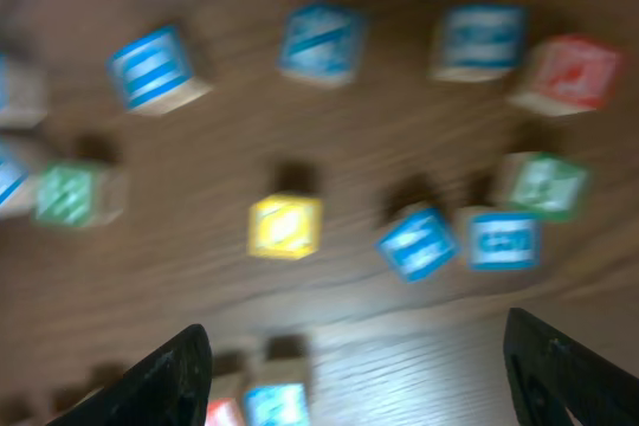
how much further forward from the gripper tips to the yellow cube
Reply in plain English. 4.6 inches forward.
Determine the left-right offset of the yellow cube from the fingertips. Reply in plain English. Around 1.3 inches to the left.
